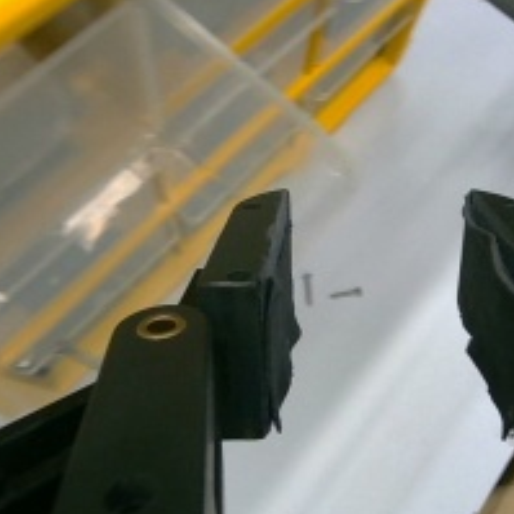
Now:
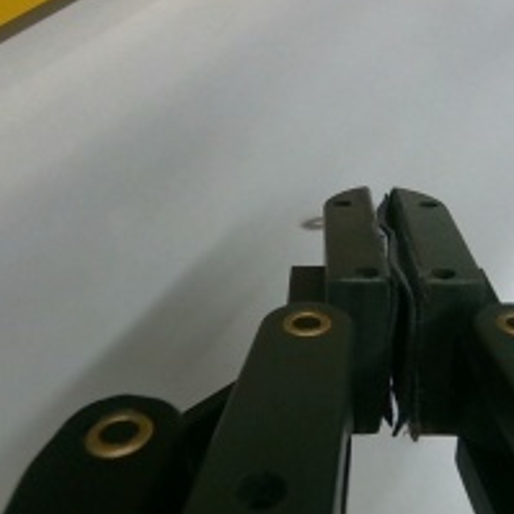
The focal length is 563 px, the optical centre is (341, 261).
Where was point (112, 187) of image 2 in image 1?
hidden
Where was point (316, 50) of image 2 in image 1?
[335, 218]
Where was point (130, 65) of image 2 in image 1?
hidden
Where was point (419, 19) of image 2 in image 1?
[380, 195]
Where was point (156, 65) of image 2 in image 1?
hidden
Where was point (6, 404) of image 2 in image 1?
hidden
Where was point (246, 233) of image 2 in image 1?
[311, 300]
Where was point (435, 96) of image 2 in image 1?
[385, 233]
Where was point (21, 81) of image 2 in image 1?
hidden
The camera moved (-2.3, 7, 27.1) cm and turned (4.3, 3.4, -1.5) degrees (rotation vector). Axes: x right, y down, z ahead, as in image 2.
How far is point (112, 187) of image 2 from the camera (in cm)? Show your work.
Same point in image 1: hidden, so can't triangulate
Depth ≈ 15.3 cm
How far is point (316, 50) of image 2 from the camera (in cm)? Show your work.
Same point in image 1: (335, 218)
Lens distortion: small
With the camera's turn undone = (335, 218) rotated by (-4.3, -3.4, 1.5) degrees = (302, 260)
Disparity in y = 260 - 50 = 210 px
Pixels from centre = 260 - 261 = -1 px
Depth = (focal length * move down - pixels from centre * move ahead) / disparity = (563 * 7 - (-1) * 27.1) / 210 = (3941 - (-27.1)) / 210 = 3968.1 / 210 = 18.9 cm
